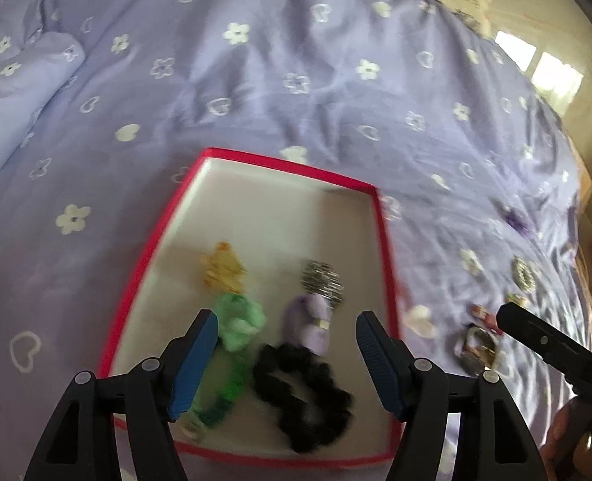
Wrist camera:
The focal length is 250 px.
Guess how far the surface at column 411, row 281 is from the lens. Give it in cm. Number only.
25.0
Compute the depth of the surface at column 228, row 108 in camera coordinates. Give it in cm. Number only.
33.6
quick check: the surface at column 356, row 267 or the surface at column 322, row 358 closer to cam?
surface at column 322, row 358
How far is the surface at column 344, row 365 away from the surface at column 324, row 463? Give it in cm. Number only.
8.1
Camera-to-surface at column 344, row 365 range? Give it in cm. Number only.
18.1
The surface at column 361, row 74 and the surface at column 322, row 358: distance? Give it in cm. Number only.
45.5
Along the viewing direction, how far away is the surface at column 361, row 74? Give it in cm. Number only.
38.1
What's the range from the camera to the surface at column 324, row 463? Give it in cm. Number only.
11.9
